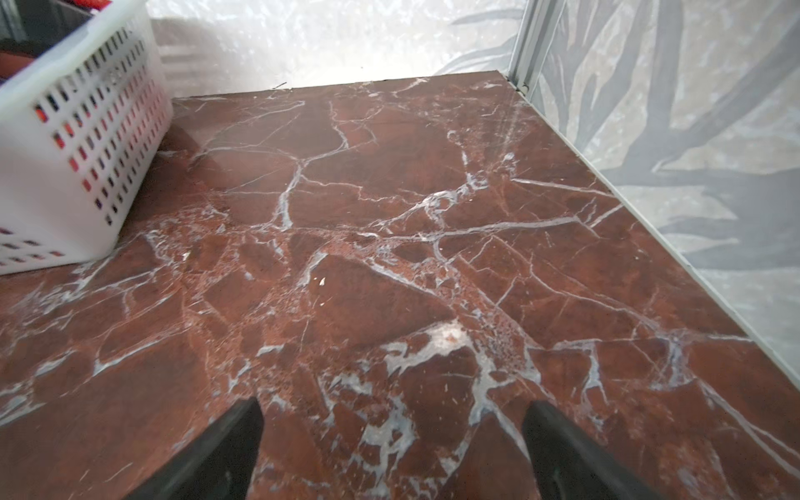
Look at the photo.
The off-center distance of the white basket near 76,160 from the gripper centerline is 19 cm left.
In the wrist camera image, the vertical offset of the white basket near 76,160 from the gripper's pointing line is 6 cm up.
